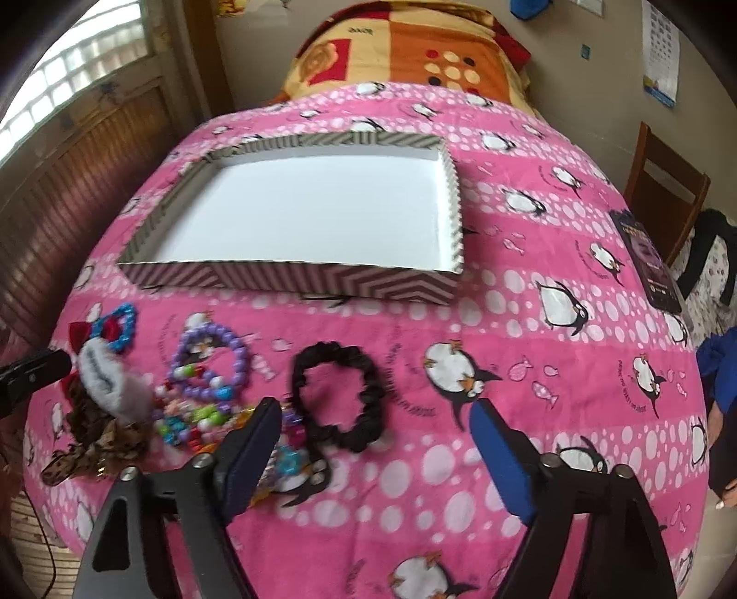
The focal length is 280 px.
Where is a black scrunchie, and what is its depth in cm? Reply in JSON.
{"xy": [367, 429], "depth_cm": 14.4}
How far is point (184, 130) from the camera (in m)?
0.504
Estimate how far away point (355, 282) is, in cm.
18.4
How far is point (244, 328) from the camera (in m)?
0.196
